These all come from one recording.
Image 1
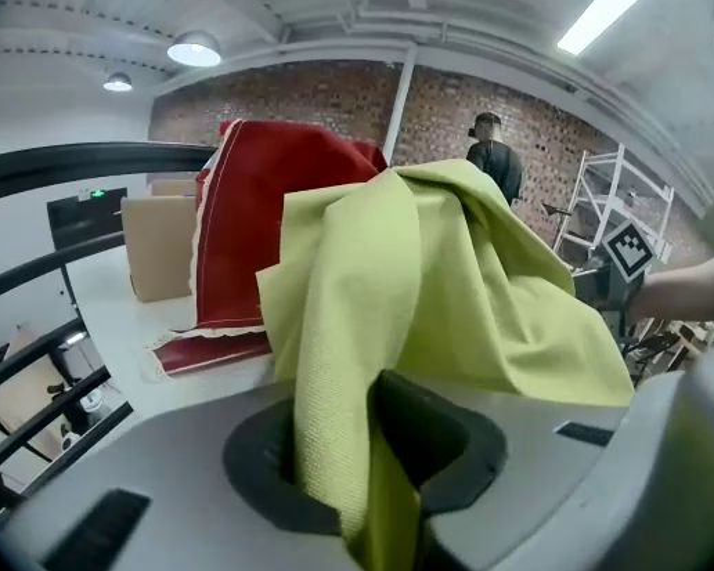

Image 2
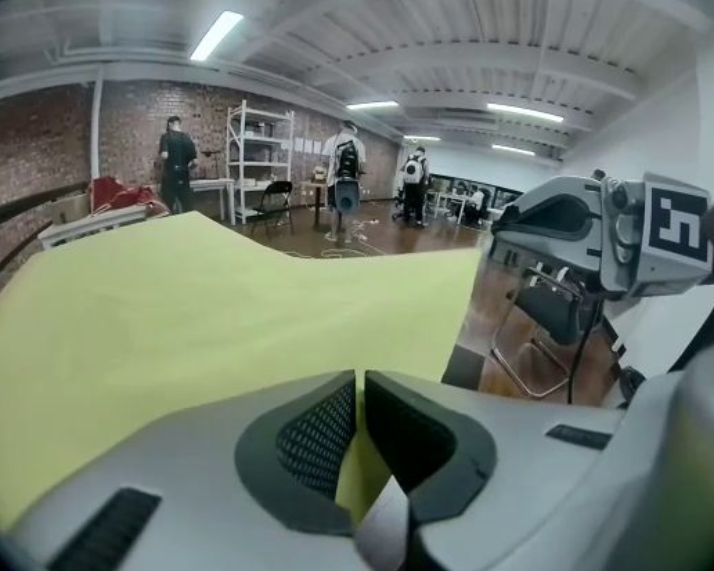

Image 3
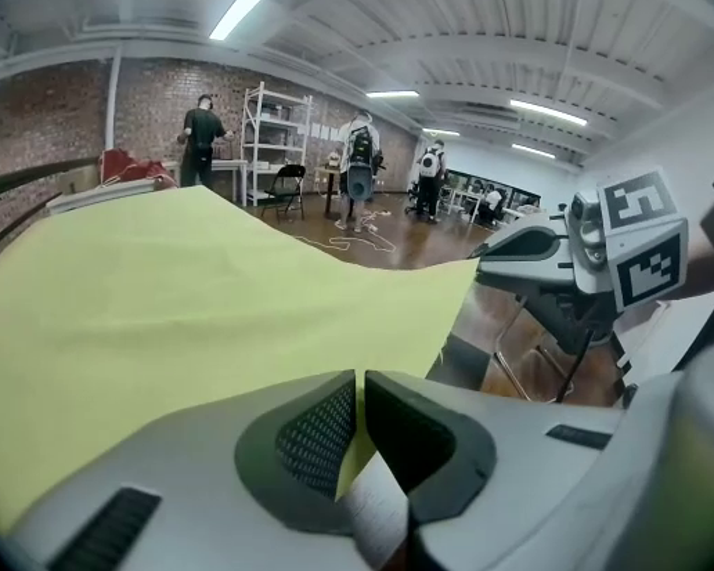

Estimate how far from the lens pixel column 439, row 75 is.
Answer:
The camera is 2.6 meters from pixel column 439, row 75.
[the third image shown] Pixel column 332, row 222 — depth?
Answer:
I'd say 3.1 meters.
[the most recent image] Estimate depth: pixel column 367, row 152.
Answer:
The camera is 2.2 meters from pixel column 367, row 152.
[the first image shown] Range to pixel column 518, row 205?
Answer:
1.8 meters, roughly.
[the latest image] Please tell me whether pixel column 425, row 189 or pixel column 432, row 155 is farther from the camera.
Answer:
Pixel column 425, row 189 is the farther one.
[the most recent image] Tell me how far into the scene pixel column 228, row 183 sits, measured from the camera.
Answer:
The camera is 3.2 meters from pixel column 228, row 183.
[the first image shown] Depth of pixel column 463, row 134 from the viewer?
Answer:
1.7 meters or so.
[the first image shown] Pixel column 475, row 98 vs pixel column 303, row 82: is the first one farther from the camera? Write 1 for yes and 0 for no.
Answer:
0
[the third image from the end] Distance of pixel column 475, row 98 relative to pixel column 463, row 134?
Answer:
Around 0.4 meters.
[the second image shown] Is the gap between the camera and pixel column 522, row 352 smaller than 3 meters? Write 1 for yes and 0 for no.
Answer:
1
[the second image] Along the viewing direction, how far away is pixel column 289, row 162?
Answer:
It's about 3.6 meters away.
